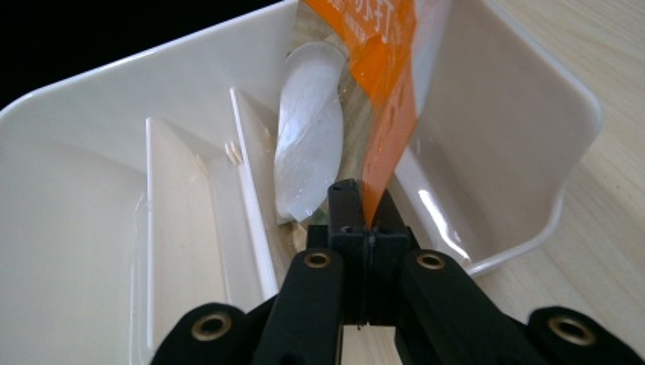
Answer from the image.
How far is pixel (385, 259) away from pixel (416, 231) in mm? Format: JSON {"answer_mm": 120}
How far is pixel (586, 163) away from pixel (455, 183) in mm? Format: JSON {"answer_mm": 74}
How far is pixel (616, 152) away from pixel (413, 142) in mm? Format: JSON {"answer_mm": 114}
Checking: how far is pixel (413, 142) from my camera right now in mm? Format: JSON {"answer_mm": 219}
What is the depth value of pixel (455, 183) in mm? Format: JSON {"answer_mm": 198}
Could you check which is nearer to the camera, pixel (416, 231) or pixel (385, 259)? Format: JSON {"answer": "pixel (385, 259)"}
